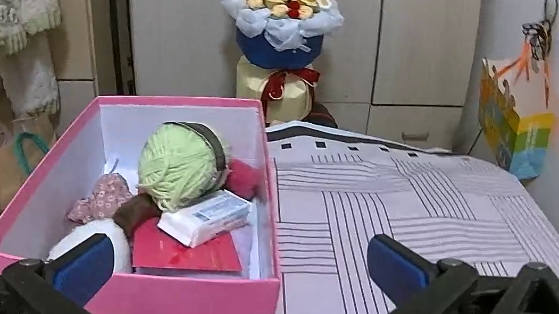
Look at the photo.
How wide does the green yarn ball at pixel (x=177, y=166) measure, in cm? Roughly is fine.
Edge to edge, the green yarn ball at pixel (x=177, y=166) spans 7 centimetres.

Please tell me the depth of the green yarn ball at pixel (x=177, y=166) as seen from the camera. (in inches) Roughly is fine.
Relative to the camera, the green yarn ball at pixel (x=177, y=166) sits at a depth of 14 inches.

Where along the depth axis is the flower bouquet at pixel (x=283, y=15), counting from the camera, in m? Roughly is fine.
The range from the camera to the flower bouquet at pixel (x=283, y=15) is 0.78 metres.

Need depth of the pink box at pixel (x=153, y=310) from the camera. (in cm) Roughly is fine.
The distance from the camera to the pink box at pixel (x=153, y=310) is 23 centimetres.

